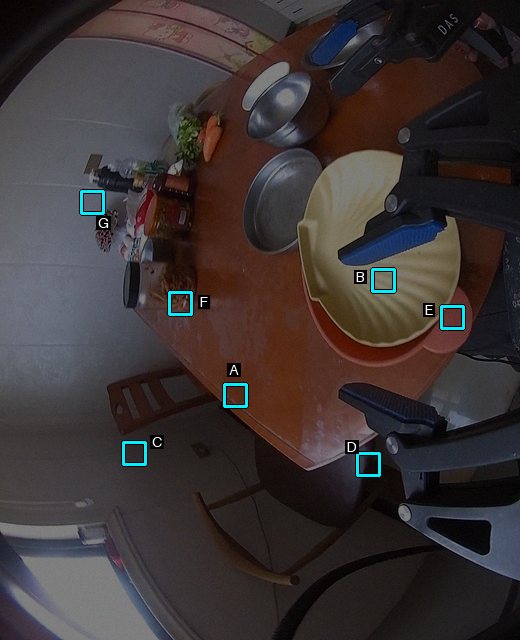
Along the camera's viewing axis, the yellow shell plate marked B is 18.8 cm out.
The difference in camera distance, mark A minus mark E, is 23.2 cm.
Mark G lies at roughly 83.2 cm from the camera.
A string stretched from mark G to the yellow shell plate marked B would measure 131.9 cm.
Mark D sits 54.1 cm from the camera.
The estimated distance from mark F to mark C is 98.1 cm.
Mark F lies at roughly 46.1 cm from the camera.
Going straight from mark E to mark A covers 31.7 cm.
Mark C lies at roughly 93.4 cm from the camera.
